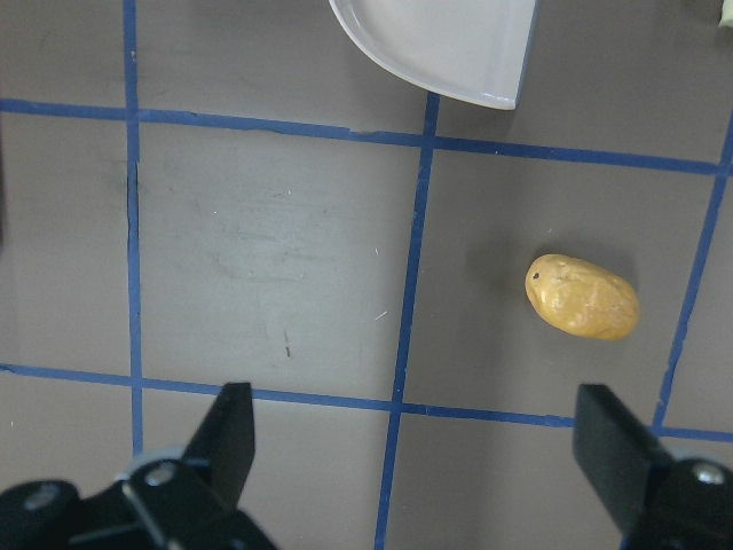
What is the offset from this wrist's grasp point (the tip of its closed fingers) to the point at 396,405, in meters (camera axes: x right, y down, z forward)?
(0.008, 0.082, 0.330)

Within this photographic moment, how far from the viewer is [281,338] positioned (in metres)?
0.474

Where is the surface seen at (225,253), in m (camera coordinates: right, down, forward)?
(-0.128, -0.016, 0.456)

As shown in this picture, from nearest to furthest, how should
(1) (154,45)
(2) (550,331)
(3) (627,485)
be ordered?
(3) (627,485), (1) (154,45), (2) (550,331)

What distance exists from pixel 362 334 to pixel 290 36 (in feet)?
0.818

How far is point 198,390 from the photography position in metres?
0.489

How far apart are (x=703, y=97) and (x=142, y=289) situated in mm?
486

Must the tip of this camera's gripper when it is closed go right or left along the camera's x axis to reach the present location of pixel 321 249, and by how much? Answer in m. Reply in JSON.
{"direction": "left", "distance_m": 0.057}

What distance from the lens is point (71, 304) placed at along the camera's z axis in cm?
47.0

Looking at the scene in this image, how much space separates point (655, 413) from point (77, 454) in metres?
0.542

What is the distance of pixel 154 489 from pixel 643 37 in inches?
17.84

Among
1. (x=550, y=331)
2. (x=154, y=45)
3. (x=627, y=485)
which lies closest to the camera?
(x=627, y=485)

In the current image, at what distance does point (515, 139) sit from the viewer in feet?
1.404

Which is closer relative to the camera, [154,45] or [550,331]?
[154,45]

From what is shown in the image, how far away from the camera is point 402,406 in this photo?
0.489m

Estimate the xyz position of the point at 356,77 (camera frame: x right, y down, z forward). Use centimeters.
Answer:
(-1.5, -15.3, 41.9)

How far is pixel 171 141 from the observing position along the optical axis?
17.06 inches

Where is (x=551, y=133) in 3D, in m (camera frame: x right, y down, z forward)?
(0.140, -0.111, 0.427)

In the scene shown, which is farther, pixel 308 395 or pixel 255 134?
pixel 308 395

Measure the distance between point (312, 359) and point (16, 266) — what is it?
268 mm

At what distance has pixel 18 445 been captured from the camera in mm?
507

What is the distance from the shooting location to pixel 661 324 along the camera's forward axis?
1.528ft

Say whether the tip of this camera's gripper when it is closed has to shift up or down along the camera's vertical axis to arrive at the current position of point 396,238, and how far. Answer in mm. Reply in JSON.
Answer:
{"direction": "up", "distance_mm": 67}

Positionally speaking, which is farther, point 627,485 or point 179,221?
point 179,221

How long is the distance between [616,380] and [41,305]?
51.5 cm

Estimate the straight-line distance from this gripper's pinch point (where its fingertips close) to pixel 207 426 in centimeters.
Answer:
6.4

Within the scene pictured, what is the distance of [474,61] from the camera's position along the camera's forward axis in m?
0.408
